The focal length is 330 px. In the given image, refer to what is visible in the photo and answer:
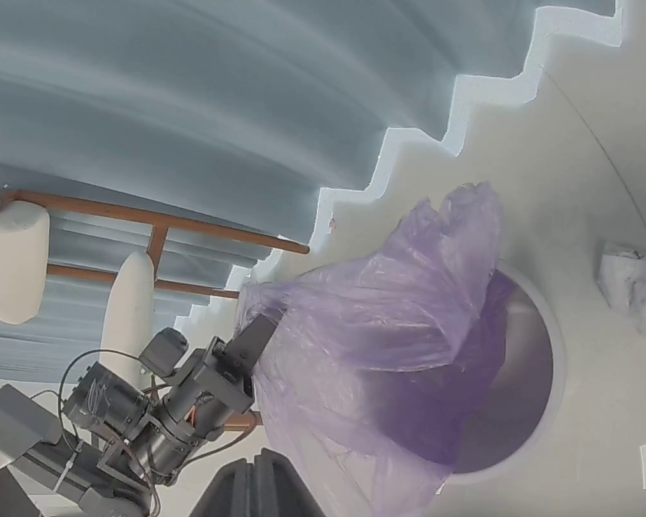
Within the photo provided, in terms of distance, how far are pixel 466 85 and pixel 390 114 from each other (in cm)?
15.8

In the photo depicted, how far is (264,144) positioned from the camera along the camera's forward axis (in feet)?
1.87

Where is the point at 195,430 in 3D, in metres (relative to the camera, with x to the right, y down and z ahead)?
(-0.102, 0.141, 0.233)

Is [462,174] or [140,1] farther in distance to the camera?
[462,174]

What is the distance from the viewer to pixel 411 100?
525 mm

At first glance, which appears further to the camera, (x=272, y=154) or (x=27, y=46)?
(x=272, y=154)

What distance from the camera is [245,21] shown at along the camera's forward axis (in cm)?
40.9

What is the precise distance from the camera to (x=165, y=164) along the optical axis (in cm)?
57.8

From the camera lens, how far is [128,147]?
52.7 cm

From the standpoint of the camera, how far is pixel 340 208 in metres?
0.81

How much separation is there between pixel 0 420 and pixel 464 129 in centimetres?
78.3

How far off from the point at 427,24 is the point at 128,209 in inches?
23.93

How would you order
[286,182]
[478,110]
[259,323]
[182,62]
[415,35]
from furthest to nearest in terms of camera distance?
[286,182], [478,110], [415,35], [182,62], [259,323]

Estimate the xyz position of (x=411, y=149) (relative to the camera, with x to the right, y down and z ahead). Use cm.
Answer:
(18.8, -22.7, 68.5)

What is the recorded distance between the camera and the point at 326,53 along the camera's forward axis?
429mm

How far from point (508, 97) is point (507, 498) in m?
0.65

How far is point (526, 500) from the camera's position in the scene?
0.38 metres

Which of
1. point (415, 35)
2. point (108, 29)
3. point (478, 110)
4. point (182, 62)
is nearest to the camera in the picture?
point (108, 29)

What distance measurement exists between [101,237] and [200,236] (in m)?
0.27

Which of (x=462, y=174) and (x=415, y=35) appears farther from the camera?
(x=462, y=174)

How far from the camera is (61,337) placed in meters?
1.27

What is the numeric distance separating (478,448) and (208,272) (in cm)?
89.2

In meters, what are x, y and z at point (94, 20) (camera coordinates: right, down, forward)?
(-0.291, -0.341, 0.331)
